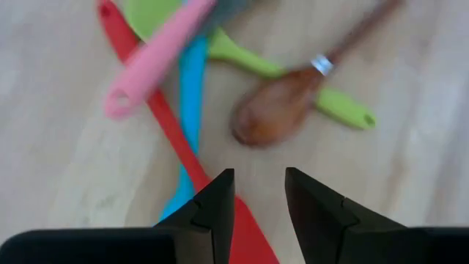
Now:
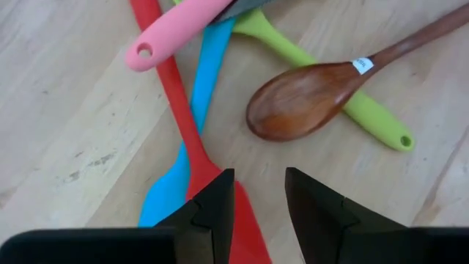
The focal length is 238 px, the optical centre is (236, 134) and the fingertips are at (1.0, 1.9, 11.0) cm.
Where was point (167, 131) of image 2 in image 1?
[164, 158]
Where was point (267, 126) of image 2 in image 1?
[252, 136]
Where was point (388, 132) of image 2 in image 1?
[353, 115]
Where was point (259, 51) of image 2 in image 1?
[230, 68]
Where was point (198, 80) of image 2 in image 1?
[184, 107]
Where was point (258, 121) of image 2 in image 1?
[243, 133]
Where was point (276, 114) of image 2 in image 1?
[258, 124]
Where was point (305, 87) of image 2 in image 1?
[277, 95]
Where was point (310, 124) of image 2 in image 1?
[288, 126]
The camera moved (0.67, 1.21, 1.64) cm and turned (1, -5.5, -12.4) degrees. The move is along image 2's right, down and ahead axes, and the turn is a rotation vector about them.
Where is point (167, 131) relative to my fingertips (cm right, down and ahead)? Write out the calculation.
In image 1: (164, 158)
Lens distortion: small
Without the rotation = (164, 158) rotated by (-1, 5.5, 12.4) degrees = (184, 148)
Parallax in x = 184 - 167 = 17 px
Pixels from centre = 184 - 236 = -52 px
Depth = (focal length × move right - pixels from centre × move ahead) / parallax = (238 × 0.67 - (-52) × 1.64) / 17 = (159.46 - (-85.28)) / 17 = 244.74 / 17 = 14.4 cm
Right of the camera = (x - centre x) × depth / focal length = (167 - 236) × 14.4 / 238 = -4.2 cm
Down from the camera = (y - centre y) × depth / focal length = (131 - 134) × 14.4 / 238 = -0.2 cm
From the fingertips = (right, down, depth) - fingertips = (-4.2, -0.2, 14.4) - (1.0, 1.9, 11.0) = (-5.2, -2.1, 3.4) cm
Between the fingers? no
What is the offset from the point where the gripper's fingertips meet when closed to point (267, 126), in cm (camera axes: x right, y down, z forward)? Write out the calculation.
In image 1: (252, 136)
Lens distortion: small
Without the rotation = (252, 136) rotated by (-1, 5.5, 12.4) degrees = (274, 146)
Parallax in y = 146 - 126 = 20 px
Pixels from centre = 146 - 134 = 12 px
Depth = (focal length × move down - pixels from centre × move ahead) / parallax = (238 × 1.21 - 12 × 1.64) / 20 = (287.98 - 19.68) / 20 = 268.3 / 20 = 13.4 cm
Right of the camera = (x - centre x) × depth / focal length = (267 - 236) × 13.4 / 238 = 1.7 cm
Down from the camera = (y - centre y) × depth / focal length = (126 - 134) × 13.4 / 238 = -0.5 cm
From the fingertips = (right, down, depth) - fingertips = (1.7, -0.5, 13.4) - (1.0, 1.9, 11.0) = (0.7, -2.4, 2.4) cm
Between the fingers? no
